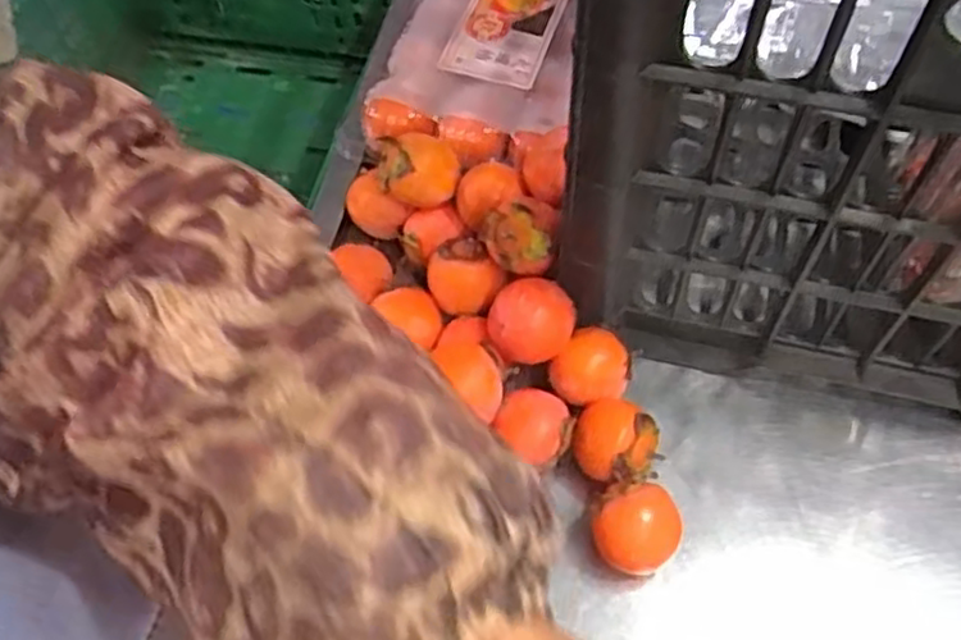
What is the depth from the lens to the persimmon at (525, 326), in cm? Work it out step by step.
Opposite edges: (485, 322), (576, 322)
True size across the line of sight ≈ 4.5 cm
Size in pixels = 576 - 485 = 91 px
Focal length ≈ 860 px
Depth = focal length * true size / size in pixels = 860 * 4.5 / 91 = 42.5 cm
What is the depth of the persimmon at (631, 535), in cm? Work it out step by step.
Opposite edges: (638, 482), (638, 577)
True size across the line of sight ≈ 4.5 cm
Size in pixels = 577 - 482 = 95 px
Depth = focal length * true size / size in pixels = 860 * 4.5 / 95 = 40.7 cm
